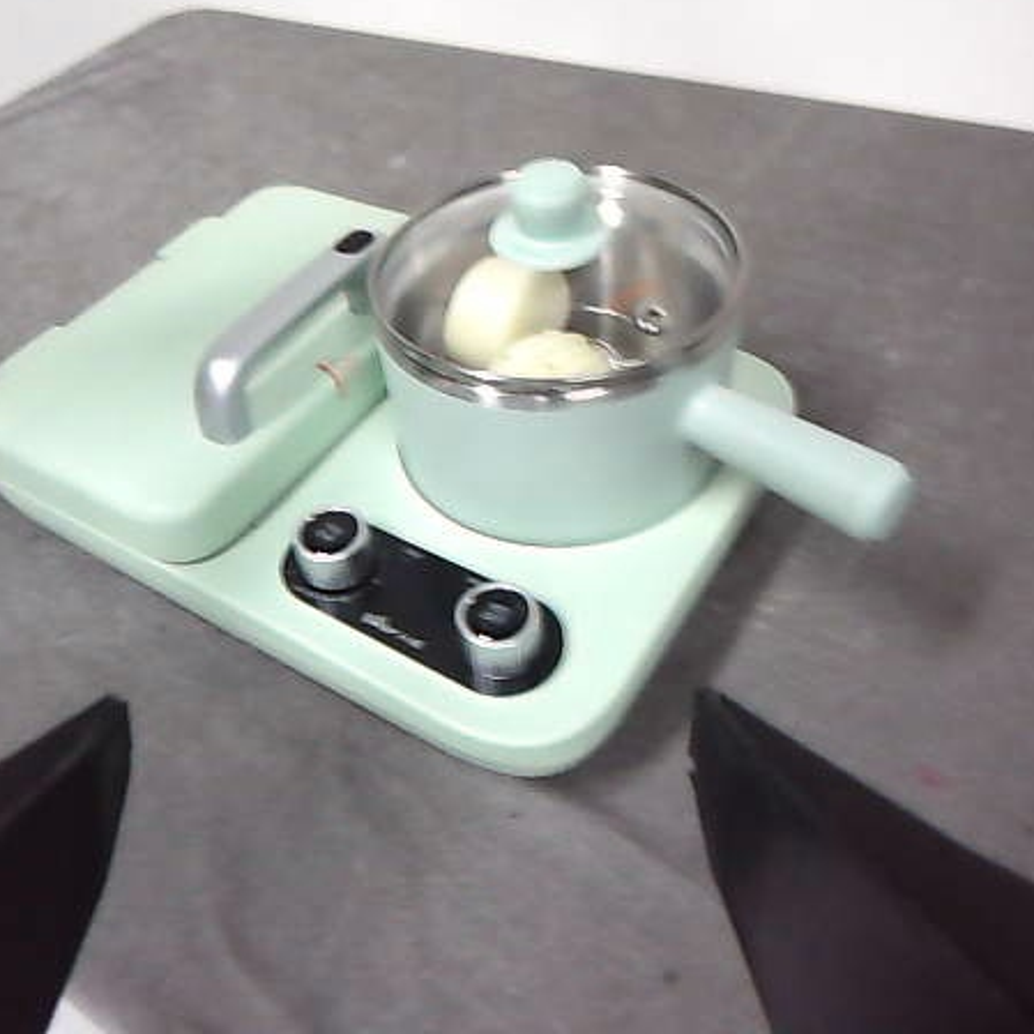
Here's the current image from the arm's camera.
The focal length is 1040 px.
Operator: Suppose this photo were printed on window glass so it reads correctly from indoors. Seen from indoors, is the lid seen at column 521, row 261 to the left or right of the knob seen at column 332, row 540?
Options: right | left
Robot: right
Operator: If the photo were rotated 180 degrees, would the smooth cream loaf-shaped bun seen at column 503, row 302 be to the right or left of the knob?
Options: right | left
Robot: left
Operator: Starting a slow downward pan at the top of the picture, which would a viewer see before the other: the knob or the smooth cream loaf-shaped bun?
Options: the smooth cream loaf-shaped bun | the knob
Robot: the smooth cream loaf-shaped bun
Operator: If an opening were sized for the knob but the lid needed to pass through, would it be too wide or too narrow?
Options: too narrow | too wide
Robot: too narrow
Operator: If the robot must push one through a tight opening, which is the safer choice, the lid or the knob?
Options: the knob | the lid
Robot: the knob
